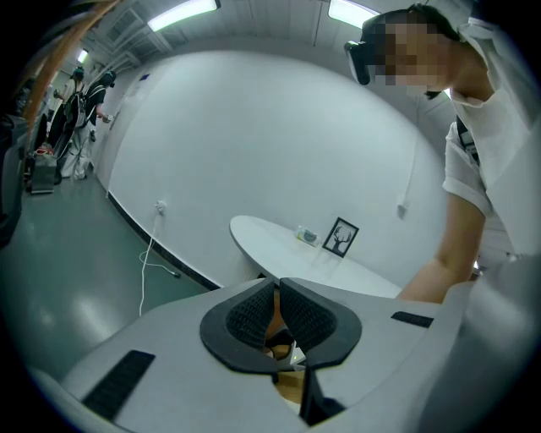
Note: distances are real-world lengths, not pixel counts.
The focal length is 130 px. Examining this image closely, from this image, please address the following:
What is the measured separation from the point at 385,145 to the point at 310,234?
0.971 meters

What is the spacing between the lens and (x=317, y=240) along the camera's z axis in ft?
2.048

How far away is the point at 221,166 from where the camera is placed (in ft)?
2.758

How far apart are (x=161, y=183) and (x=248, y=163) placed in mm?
812

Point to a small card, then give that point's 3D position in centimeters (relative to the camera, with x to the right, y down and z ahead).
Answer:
(307, 235), at (16.4, 10.0, 62.1)

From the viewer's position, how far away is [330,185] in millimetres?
803

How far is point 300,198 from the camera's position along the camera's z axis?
82.3cm

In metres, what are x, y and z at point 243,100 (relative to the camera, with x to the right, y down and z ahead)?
(-0.242, -0.913, 0.792)

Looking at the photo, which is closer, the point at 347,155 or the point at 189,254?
the point at 347,155

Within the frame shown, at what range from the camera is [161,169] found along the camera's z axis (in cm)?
87.6

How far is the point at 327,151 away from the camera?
2.582ft

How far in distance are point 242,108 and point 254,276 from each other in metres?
1.279

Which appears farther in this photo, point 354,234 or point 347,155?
point 347,155

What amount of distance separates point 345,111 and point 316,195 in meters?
0.733

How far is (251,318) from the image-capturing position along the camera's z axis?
73mm

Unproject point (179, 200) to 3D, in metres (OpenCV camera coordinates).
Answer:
(-0.758, -0.124, 0.881)

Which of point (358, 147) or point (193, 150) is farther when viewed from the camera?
point (193, 150)

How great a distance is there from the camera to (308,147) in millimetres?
793
